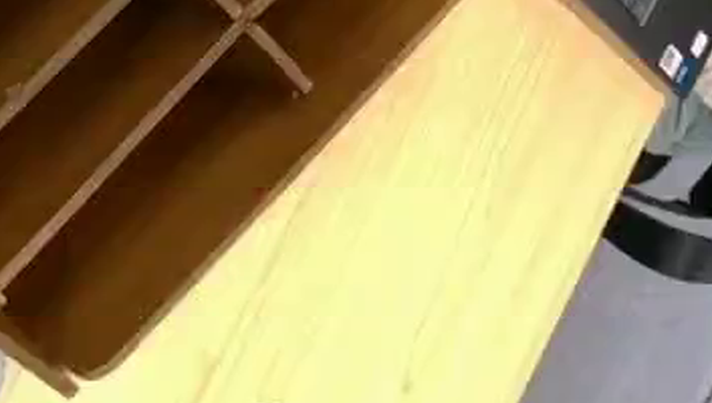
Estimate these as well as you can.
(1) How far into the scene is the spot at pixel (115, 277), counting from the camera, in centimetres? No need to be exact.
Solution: 25 cm
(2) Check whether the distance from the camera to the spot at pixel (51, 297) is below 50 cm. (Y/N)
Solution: Y
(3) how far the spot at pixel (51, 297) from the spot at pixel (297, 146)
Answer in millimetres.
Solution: 82 mm
